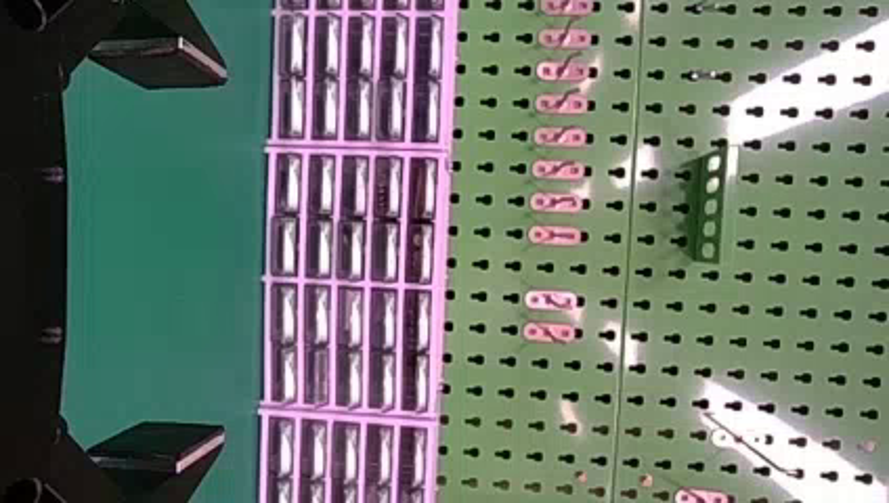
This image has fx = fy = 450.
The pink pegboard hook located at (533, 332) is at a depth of 28 inches.
